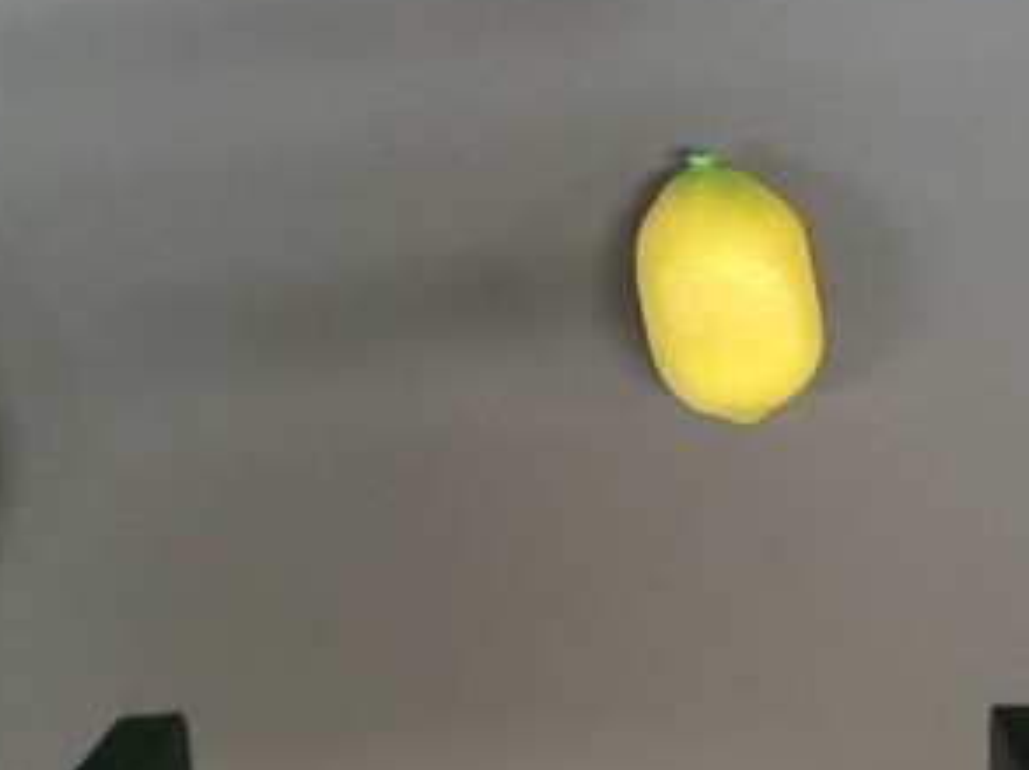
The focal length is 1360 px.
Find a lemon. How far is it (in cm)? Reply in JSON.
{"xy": [726, 278], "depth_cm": 43.4}
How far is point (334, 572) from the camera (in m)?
0.531
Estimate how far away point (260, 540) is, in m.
0.528
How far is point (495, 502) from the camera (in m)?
0.521
